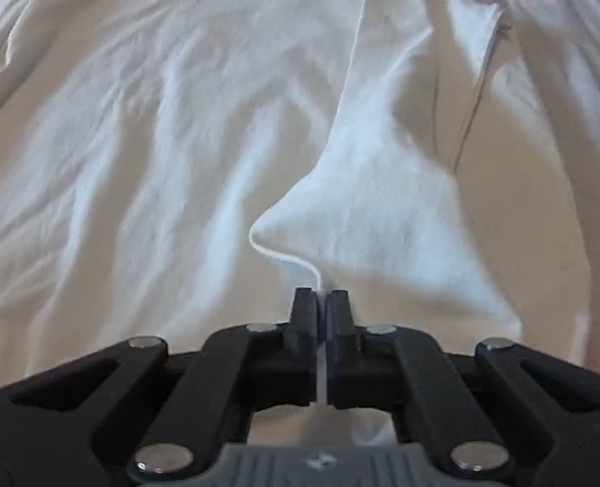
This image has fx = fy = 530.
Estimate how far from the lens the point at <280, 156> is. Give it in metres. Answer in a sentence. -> The camera is 0.272 meters from the point at <280, 156>.
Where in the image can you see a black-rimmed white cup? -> This image doesn't seem to have a black-rimmed white cup in it.
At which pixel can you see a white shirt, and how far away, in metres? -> <161, 92>, 0.312 meters
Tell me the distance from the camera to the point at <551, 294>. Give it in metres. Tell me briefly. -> Close to 0.211 meters.
